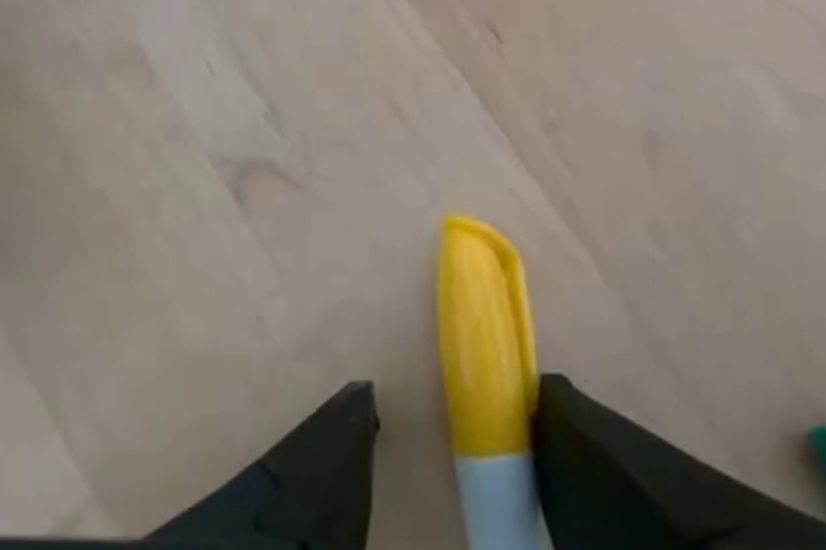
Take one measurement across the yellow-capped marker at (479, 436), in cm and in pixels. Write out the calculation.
Actual size: about 1.2 cm
Endpoints: (448, 440), (530, 430)
Size in the image = sqrt((530 - 448)^2 + (440 - 430)^2) = 83 px
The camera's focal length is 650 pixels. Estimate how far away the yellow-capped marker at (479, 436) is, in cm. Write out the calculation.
Distance from the camera = focal length * actual size / size in the image = 650 * 1.2 / 83 = 9.4 cm
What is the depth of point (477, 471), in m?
0.096
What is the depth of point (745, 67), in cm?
10.1
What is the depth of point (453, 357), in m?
0.096
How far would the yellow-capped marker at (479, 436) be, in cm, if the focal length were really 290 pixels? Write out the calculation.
Distance from the camera = focal length * actual size / size in the image = 290 * 1.2 / 83 = 4.2 cm
